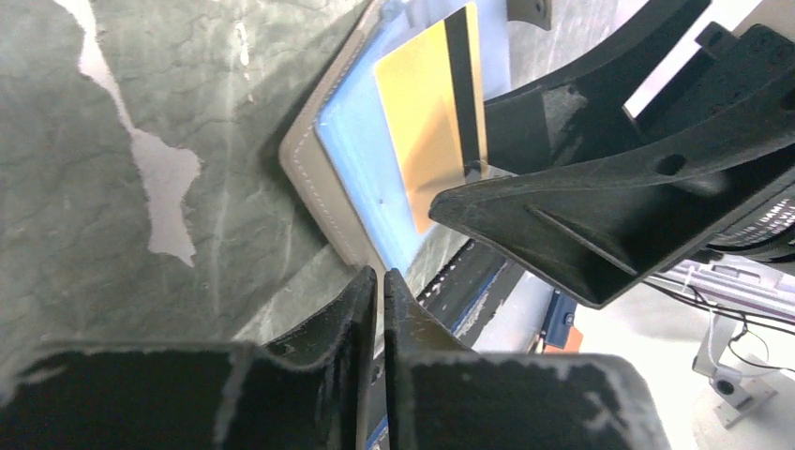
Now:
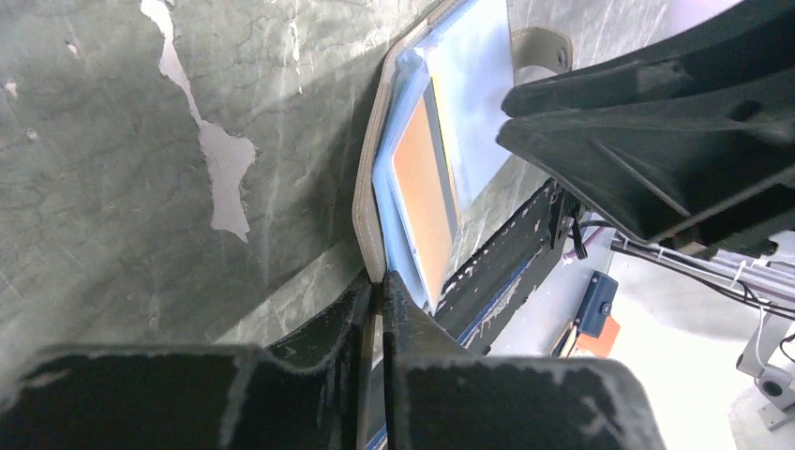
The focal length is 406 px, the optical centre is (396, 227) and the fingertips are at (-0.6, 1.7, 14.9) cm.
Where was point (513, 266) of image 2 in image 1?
[479, 281]
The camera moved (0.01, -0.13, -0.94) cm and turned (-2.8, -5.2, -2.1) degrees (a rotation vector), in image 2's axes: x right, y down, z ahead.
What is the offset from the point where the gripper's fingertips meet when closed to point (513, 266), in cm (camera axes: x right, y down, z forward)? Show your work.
Same point in image 1: (479, 281)
Lens distortion: small
Corrected for the turn = (479, 281) rotated by (2.8, 5.2, 2.1) degrees = (516, 266)
Parallax in x = 516 − 513 = 3 px, too small to triangulate
Depth ≈ 34.2 cm
Right of the camera = (x − centre x) × depth ÷ focal length = (513 − 396) × 34.2 ÷ 406 = 9.9 cm
Down from the camera = (y − centre y) × depth ÷ focal length = (266 − 227) × 34.2 ÷ 406 = 3.3 cm
Offset = (right, down, depth) − fingertips = (9.9, 3.3, 34.2) − (-0.6, 1.7, 14.9) = (10.5, 1.6, 19.3) cm
Between the fingers? no
